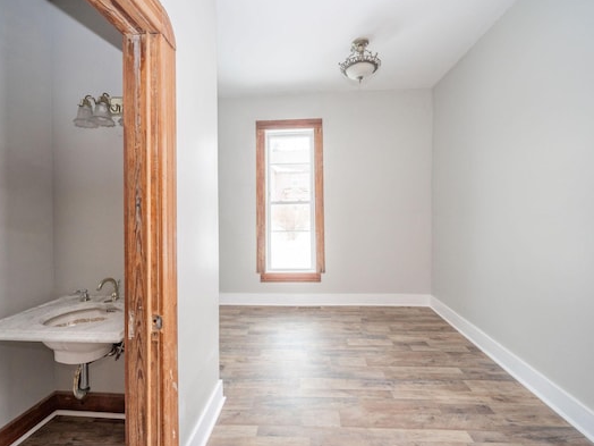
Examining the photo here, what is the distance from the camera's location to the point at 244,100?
4.04 meters

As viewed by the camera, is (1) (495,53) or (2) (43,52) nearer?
(2) (43,52)

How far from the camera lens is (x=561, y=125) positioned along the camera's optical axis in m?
1.98

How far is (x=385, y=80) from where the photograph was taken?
3710 mm

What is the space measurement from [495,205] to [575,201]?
0.76 metres

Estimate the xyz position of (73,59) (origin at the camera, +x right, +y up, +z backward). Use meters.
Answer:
(-1.38, 1.00, -1.79)

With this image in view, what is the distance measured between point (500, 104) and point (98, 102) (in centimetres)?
290

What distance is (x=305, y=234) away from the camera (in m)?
4.20

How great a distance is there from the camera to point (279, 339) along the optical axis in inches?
115

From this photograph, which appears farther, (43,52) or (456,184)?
(456,184)

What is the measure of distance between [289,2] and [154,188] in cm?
198

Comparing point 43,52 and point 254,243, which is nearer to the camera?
point 43,52

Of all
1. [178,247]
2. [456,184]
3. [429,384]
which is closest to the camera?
[178,247]

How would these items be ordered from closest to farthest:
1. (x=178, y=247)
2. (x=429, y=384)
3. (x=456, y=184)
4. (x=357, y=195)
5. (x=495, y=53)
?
(x=178, y=247)
(x=429, y=384)
(x=495, y=53)
(x=456, y=184)
(x=357, y=195)

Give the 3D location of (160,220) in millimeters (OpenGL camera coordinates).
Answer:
(-517, 9, -1121)

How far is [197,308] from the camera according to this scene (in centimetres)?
153

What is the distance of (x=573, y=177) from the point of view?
6.22 ft

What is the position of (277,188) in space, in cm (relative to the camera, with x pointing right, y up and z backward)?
(-29, 47, -420)

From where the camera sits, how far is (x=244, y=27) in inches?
101

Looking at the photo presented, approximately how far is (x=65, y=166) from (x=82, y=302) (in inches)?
33.1

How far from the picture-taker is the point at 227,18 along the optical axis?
2436 mm

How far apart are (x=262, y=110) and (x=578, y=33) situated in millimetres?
3030

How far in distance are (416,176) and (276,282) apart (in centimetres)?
226
